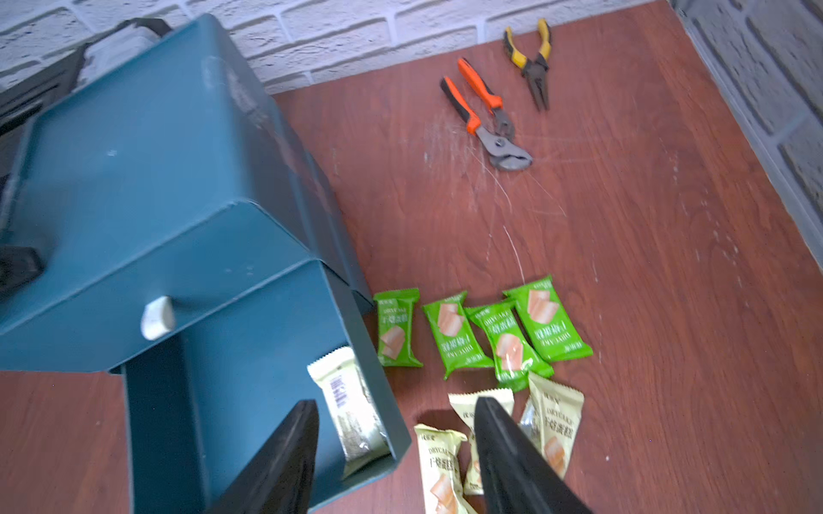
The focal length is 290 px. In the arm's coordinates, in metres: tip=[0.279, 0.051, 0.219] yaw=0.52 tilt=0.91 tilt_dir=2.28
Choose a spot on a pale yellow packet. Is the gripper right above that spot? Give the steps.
Pale yellow packet: at (464, 402)
Spot straight below the gripper: (449, 402)
Error right in the image ≈ 0.014 m
Error up in the image ≈ 0.001 m
Image right, in the arm's axes = (cos(yaw), sin(yaw)) = (cos(0.52), sin(0.52)) = (0.868, 0.497)
Image up, in the arm's axes = (-sin(yaw), cos(yaw)) = (-0.497, 0.868)
Move = error right × image right + error up × image up = 0.014 × (0.868, 0.497) + 0.001 × (-0.497, 0.868) = (0.012, 0.008) m
Goal = tip + move = (0.279, 0.051) + (0.012, 0.008) = (0.291, 0.059) m
Length of the move = √(0.012² + 0.008²) = 0.014 m
Lined up (within 0.02 m)? 0.014 < 0.02, so yes
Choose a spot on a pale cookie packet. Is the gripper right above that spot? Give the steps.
Pale cookie packet: at (558, 400)
Spot straight below the gripper: (449, 402)
Error right in the image ≈ 0.092 m
Error up in the image ≈ 0.002 m
Image right, in the arm's axes = (cos(yaw), sin(yaw)) = (cos(0.52), sin(0.52)) = (0.868, 0.497)
Image up, in the arm's axes = (-sin(yaw), cos(yaw)) = (-0.497, 0.868)
Move = error right × image right + error up × image up = 0.092 × (0.868, 0.497) + 0.002 × (-0.497, 0.868) = (0.079, 0.047) m
Goal = tip + move = (0.279, 0.051) + (0.079, 0.047) = (0.358, 0.098) m
Length of the move = √(0.079² + 0.047²) = 0.092 m
Lined up (within 0.02 m)? 0.092 ≥ 0.02, so no
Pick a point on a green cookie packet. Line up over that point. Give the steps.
Green cookie packet: at (458, 347)
Spot straight below the gripper: (449, 402)
Error right in the image ≈ 0.012 m
Error up in the image ≈ 0.046 m
Image right, in the arm's axes = (cos(yaw), sin(yaw)) = (cos(0.52), sin(0.52)) = (0.868, 0.497)
Image up, in the arm's axes = (-sin(yaw), cos(yaw)) = (-0.497, 0.868)
Move = error right × image right + error up × image up = 0.012 × (0.868, 0.497) + 0.046 × (-0.497, 0.868) = (-0.012, 0.046) m
Goal = tip + move = (0.279, 0.051) + (-0.012, 0.046) = (0.267, 0.097) m
Length of the move = √((-0.012)² + 0.046²) = 0.048 m
Lined up before moving (within 0.02 m)? 0.048 ≥ 0.02, so no
